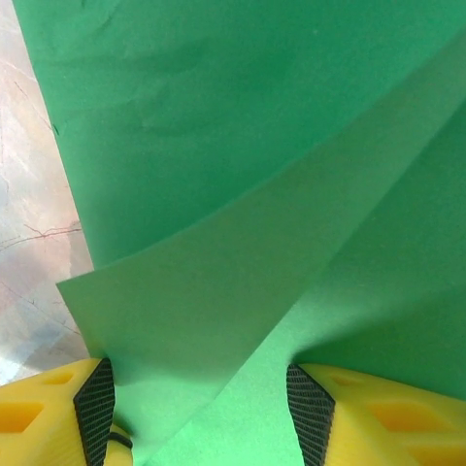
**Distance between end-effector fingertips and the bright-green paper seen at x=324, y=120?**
About 0.065m

